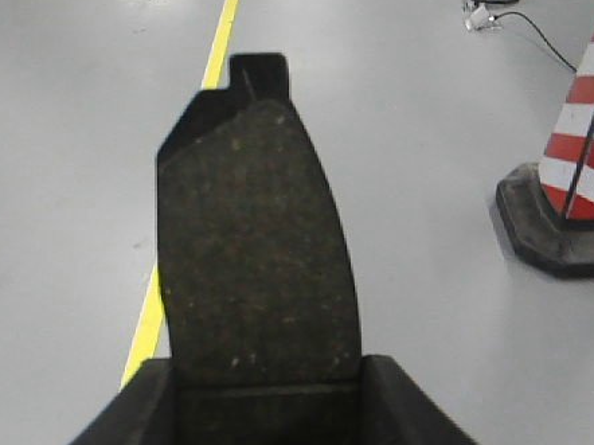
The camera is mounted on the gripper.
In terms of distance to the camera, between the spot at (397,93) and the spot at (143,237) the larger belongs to the spot at (397,93).
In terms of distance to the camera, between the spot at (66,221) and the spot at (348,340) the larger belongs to the spot at (66,221).
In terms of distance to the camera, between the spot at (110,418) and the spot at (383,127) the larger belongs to the spot at (383,127).
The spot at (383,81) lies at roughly 2.24m from the camera.
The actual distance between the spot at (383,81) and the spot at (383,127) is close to 0.28m.
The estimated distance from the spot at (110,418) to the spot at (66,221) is 1.77m.
